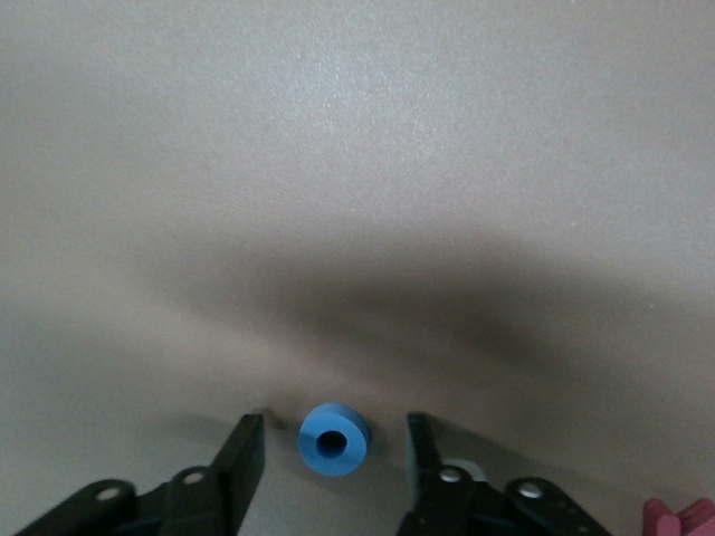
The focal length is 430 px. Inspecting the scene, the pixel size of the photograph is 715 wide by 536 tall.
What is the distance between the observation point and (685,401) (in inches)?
5.80

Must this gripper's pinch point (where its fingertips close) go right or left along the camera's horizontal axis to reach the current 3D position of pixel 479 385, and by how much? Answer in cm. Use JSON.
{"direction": "right", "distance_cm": 5.2}

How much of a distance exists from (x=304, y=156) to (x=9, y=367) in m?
0.140

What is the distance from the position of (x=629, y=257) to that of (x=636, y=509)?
94 mm

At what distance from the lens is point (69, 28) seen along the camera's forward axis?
13.9 centimetres

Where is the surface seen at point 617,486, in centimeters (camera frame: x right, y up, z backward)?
(9.3, -7.7, -15.5)

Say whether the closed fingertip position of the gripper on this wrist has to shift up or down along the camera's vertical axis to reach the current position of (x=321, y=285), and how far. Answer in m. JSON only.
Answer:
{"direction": "up", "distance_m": 0.058}

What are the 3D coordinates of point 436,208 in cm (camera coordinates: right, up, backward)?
(2.4, 2.1, -14.1)

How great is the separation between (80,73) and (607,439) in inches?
8.62

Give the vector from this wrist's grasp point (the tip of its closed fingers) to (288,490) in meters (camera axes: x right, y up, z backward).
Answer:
(-0.017, -0.022, -0.002)

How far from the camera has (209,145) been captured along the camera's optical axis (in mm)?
143

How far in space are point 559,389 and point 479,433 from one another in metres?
0.032

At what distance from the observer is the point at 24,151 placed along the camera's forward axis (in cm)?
14.8

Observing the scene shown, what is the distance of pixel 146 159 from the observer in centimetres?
14.5

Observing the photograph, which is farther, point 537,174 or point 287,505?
point 287,505

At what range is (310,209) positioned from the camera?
0.144m

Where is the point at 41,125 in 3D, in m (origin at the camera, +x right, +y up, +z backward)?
(-0.108, 0.050, -0.145)

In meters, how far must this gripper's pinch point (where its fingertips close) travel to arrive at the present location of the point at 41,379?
0.114

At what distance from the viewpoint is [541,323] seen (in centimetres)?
14.6

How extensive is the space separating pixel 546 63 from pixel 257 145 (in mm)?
93

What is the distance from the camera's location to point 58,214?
0.151m

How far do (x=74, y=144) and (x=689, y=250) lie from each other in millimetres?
206

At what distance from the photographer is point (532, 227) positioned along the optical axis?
0.140 meters

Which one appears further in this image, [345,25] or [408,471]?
[408,471]

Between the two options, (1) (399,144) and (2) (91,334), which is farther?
(2) (91,334)
